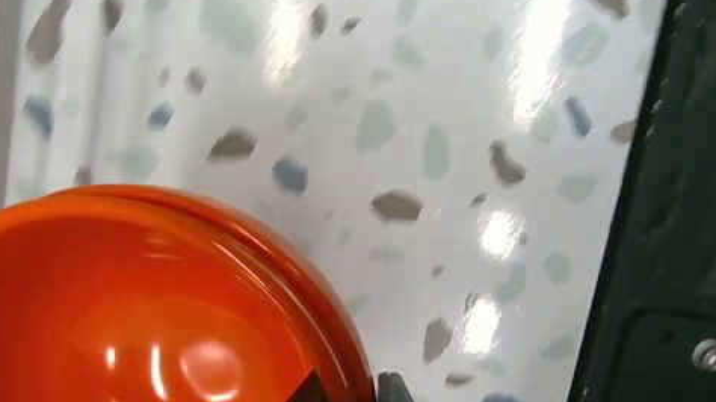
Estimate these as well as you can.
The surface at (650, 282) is 0.0 inches above the table.
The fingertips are 4.2 inches off the table.
